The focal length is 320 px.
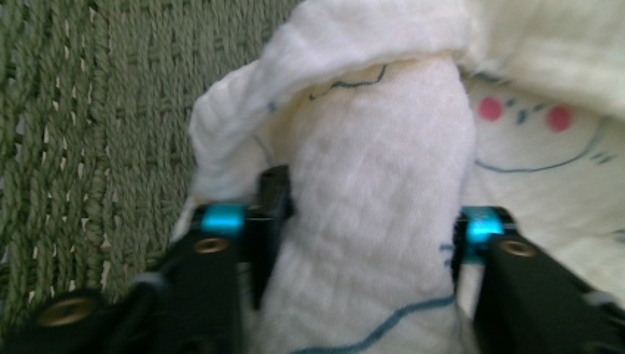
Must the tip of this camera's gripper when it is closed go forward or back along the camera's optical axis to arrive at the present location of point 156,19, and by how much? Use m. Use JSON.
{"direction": "forward", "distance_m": 0.032}

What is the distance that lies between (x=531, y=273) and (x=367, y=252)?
0.110 ft

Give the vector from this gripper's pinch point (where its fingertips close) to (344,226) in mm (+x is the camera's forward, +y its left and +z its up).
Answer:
(-36, 2, -5)

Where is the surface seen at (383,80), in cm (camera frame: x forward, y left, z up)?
(8.8, -2.0, 2.7)

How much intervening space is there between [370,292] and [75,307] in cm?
5.7

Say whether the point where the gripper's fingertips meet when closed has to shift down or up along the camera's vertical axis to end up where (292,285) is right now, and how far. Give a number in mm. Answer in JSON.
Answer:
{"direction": "down", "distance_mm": 19}

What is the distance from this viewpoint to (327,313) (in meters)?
0.07

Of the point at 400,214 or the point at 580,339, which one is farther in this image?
the point at 400,214

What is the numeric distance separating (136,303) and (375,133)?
0.212ft

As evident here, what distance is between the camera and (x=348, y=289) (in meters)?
0.07

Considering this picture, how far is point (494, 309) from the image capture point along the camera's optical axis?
0.07 metres

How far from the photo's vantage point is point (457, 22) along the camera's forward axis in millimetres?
92

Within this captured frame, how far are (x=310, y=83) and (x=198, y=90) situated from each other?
7.3 centimetres

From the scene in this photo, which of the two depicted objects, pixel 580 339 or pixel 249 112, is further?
pixel 249 112

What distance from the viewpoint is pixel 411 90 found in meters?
0.09

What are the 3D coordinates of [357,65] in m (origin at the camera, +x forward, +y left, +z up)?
(0.085, -0.012, 0.030)

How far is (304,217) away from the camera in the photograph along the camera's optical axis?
84 mm

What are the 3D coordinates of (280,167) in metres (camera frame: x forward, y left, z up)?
(0.095, 0.010, 0.003)

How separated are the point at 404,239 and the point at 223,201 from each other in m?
0.05

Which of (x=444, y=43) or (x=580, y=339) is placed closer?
(x=580, y=339)

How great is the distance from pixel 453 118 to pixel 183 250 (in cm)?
7.4

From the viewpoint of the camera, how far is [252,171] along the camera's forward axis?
96 millimetres

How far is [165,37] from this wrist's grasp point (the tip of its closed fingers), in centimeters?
10.8

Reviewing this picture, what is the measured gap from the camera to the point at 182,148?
13.6 cm

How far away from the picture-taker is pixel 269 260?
8.0 cm
